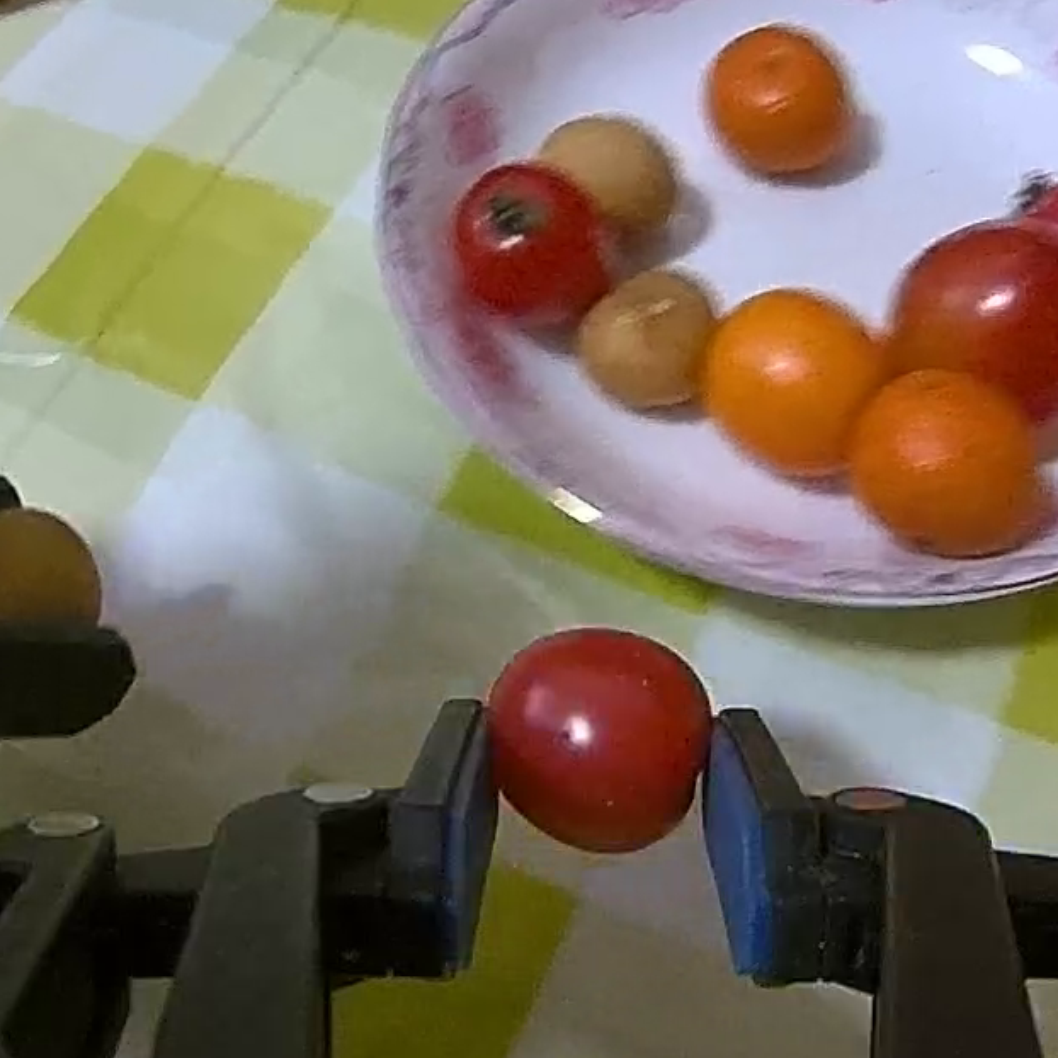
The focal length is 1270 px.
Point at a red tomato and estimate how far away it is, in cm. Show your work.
Location: (599, 737)
Opposite edges: (556, 840), (632, 632)
Apparent span = sqrt((632 - 556)**2 + (840 - 632)**2) = 221 px
True span ~ 2.6 cm
Distance = focal length * true span / apparent span = 1270 * 2.6 / 221 = 14.9 cm
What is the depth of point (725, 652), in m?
0.226
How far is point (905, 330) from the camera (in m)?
0.222
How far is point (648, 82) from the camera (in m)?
0.283
